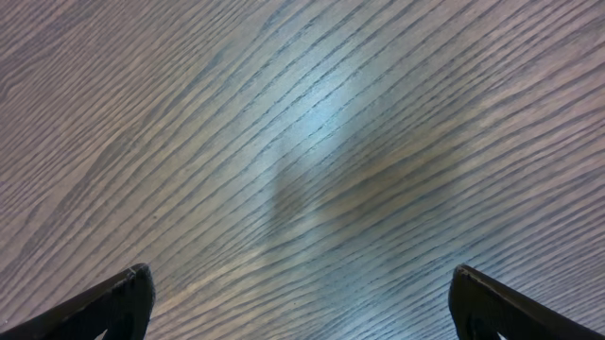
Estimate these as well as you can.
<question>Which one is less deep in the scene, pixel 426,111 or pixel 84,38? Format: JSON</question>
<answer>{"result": "pixel 426,111"}</answer>
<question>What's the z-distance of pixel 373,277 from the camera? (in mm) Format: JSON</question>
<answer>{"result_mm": 203}</answer>
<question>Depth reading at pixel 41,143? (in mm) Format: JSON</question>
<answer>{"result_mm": 233}</answer>
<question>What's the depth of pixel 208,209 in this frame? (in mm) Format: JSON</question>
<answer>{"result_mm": 216}</answer>
